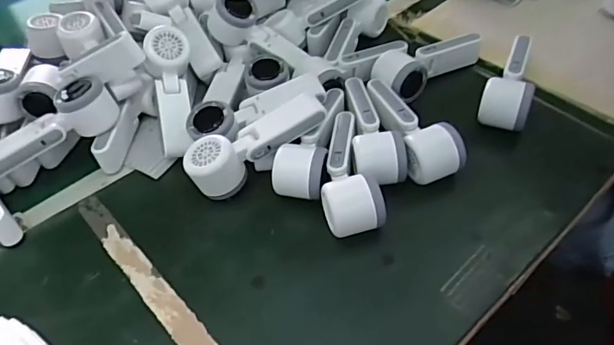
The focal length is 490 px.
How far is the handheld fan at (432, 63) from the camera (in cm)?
66.3
